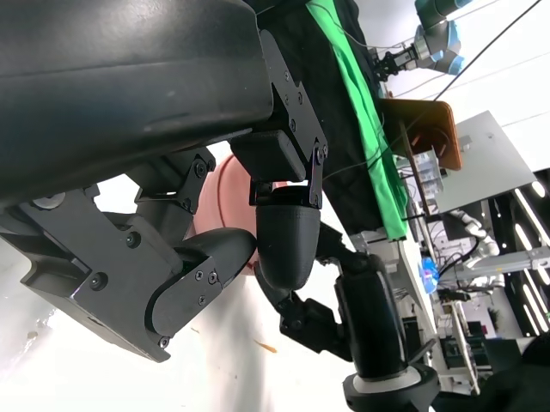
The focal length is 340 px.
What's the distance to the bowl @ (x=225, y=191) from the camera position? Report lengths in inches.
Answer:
11.6 in.
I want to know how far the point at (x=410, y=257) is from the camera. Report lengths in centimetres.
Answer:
About 141.6 cm from the camera.
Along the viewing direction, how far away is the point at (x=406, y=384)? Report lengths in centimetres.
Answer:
24.2 cm or so.
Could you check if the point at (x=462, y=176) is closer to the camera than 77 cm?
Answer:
no
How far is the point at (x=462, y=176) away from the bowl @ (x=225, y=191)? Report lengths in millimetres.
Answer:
It's about 1521 mm.
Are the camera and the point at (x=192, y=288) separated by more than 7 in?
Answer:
no
